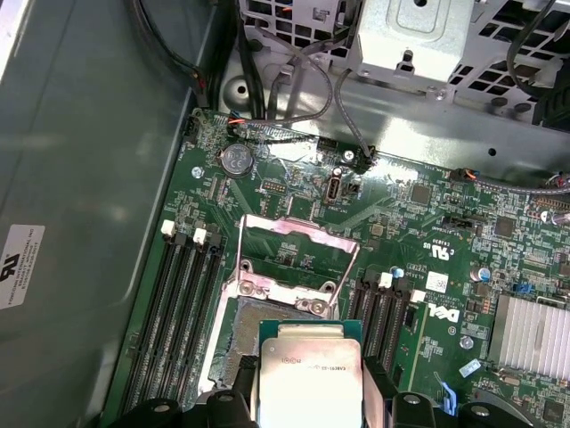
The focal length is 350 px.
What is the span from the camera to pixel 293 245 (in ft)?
0.75

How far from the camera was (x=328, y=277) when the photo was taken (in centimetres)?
22.6

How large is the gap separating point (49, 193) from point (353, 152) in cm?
17.4

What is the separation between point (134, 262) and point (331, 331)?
5.28 inches

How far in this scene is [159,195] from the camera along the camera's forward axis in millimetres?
226

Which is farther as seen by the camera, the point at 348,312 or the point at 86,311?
the point at 348,312

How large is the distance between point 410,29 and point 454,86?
110 millimetres

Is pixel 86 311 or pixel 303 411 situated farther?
pixel 86 311

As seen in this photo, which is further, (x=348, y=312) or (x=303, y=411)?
(x=348, y=312)

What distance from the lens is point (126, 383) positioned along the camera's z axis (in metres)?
0.22

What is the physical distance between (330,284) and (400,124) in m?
0.12

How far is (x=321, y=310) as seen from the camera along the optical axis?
21.8cm

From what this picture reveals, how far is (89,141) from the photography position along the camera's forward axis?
0.470ft

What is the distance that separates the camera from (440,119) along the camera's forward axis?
9.90 inches

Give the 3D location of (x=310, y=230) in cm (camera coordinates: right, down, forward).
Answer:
(1.6, 0.8, 22.8)

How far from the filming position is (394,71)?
0.16 meters

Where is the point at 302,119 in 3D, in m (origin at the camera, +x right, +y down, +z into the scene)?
(0.010, -0.060, 0.213)

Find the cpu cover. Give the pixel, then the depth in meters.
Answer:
[294,228], 0.228 meters
